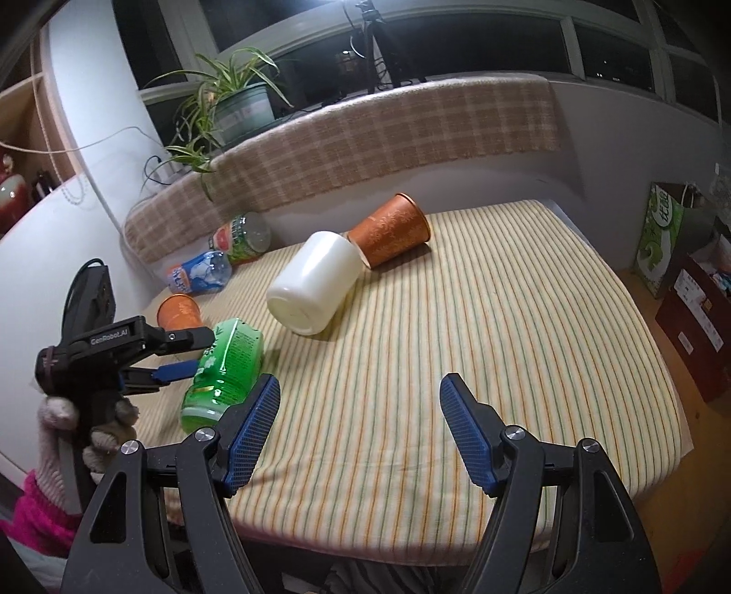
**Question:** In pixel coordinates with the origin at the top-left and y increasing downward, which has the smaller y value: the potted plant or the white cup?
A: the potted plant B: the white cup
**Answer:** A

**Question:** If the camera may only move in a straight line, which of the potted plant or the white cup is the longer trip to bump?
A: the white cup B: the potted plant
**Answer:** B

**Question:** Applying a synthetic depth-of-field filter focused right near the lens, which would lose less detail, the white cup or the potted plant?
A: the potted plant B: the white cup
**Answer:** B

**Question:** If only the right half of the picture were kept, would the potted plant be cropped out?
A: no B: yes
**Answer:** B

